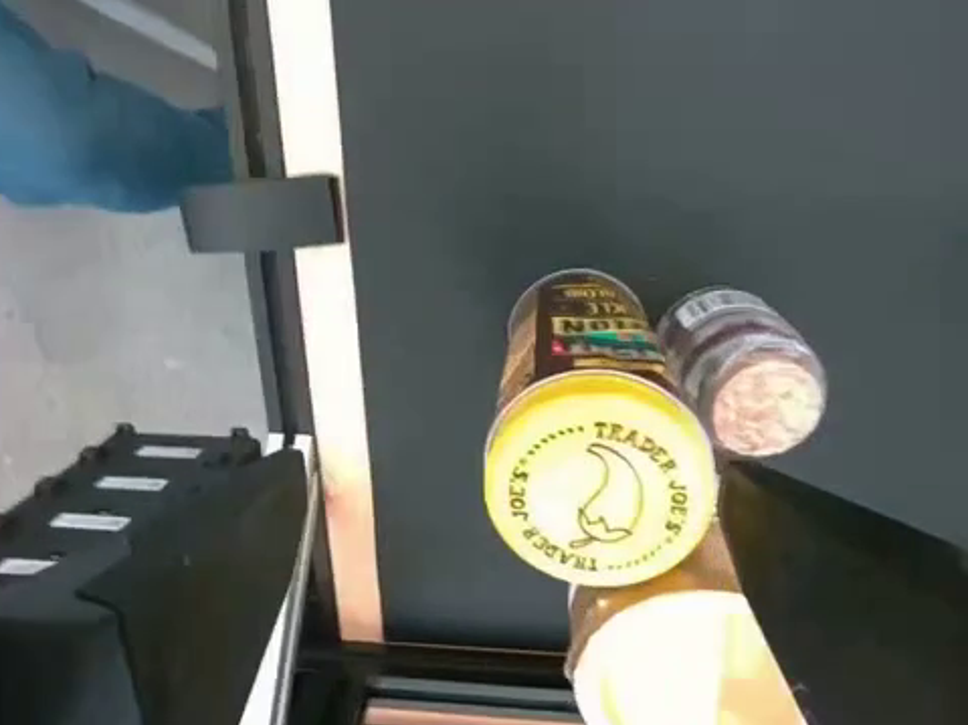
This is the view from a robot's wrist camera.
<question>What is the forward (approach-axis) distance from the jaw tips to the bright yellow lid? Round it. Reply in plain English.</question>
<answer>The axial distance from the jaws to the bright yellow lid is 3 centimeters.</answer>
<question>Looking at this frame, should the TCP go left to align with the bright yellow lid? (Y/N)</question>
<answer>N</answer>
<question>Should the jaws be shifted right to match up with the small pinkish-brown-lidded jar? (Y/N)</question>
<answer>Y</answer>
